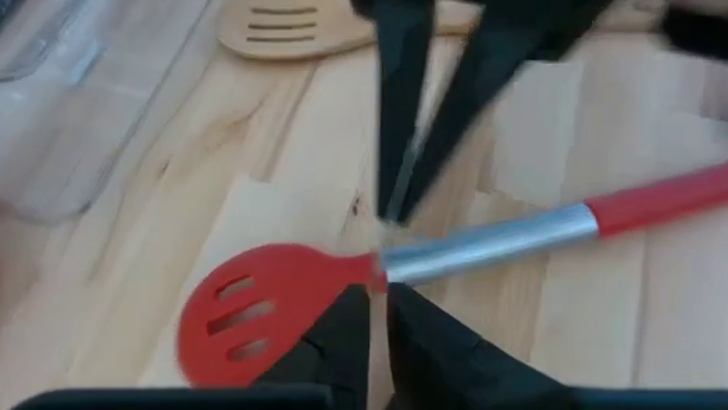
How far into the scene is the surface at column 46, row 77, counting from the camera, in inches? No need to be exact. Digits only.
Answer: 12
Estimate depth: the surface at column 716, row 142. (Unit: inches) No need to be exact. Digits only.
Answer: 10
I'm trying to figure out if the surface at column 514, row 371 or the surface at column 238, row 263 is closer to the camera. Which?
Answer: surface at column 514, row 371
how far away is the surface at column 191, row 139 from the camera in this shot
(Unit: inches) No need to be exact. Digits only.
Answer: 11
